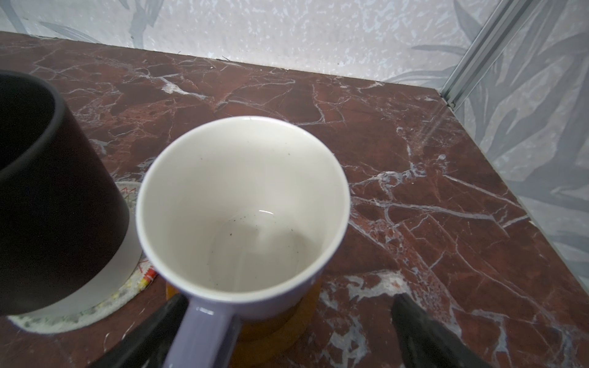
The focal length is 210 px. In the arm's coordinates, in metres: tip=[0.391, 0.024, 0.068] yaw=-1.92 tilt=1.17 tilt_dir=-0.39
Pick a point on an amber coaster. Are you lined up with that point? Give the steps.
Amber coaster: pixel (281, 325)
Where the gripper would land if lowered straight down: (284, 304)
Offset right in the image ≈ 0.002 m
Offset up in the image ≈ 0.000 m
Image right, in the arm's axes = (cos(yaw), sin(yaw)) = (cos(-1.92), sin(-1.92)) = (-0.342, -0.940)
Image up, in the arm's axes = (-sin(yaw), cos(yaw)) = (0.940, -0.342)
Move = offset right · image right + offset up · image up = 0.002 · (-0.342, -0.940) + 0.000 · (0.940, -0.342) = (-0.001, -0.002) m
Target = tip + move = (0.391, 0.024) + (-0.001, -0.002) = (0.390, 0.022) m
Distance to move = √((-0.001)² + (-0.002)²) = 0.002 m
Lined up (within 0.02 m)? 0.002 < 0.02, so yes
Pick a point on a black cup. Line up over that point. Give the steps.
Black cup: pixel (47, 190)
Where the gripper would land if lowered straight down: (284, 304)
Offset right in the image ≈ -0.091 m
Offset up in the image ≈ 0.027 m
Image right, in the arm's axes = (cos(yaw), sin(yaw)) = (cos(-1.92), sin(-1.92)) = (-0.342, -0.940)
Image up, in the arm's axes = (-sin(yaw), cos(yaw)) = (0.940, -0.342)
Move = offset right · image right + offset up · image up = -0.091 · (-0.342, -0.940) + 0.027 · (0.940, -0.342) = (0.057, 0.076) m
Target = tip + move = (0.391, 0.024) + (0.057, 0.076) = (0.448, 0.100) m
Distance to move = √(0.057² + 0.076²) = 0.095 m
Lined up before the move (within 0.02 m)? 0.095 ≥ 0.02, so no
